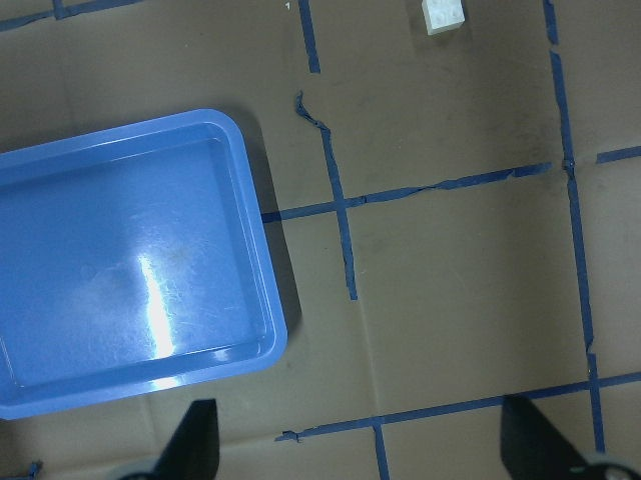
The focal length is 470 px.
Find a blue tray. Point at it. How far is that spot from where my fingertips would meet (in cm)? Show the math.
Where the fingertips would meet: pixel (356, 407), depth ~ 16.0 cm
Blue tray: pixel (138, 284), depth ~ 49.4 cm
Ahead = object depth - fingertip depth = 49.4 - 16.0 = 33.4 cm
Right of the fingertips ~ -20.6 cm
Down from the fingertips ~ -1.0 cm
Straight-line distance = sqrt(ahead**2 + right**2 + down**2) = sqrt(33.4**2 + (-20.6)**2 + (-1.0)**2) = 39.3 cm
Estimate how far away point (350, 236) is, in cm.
48.5
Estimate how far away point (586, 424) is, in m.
0.51
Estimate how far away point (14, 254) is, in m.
0.49
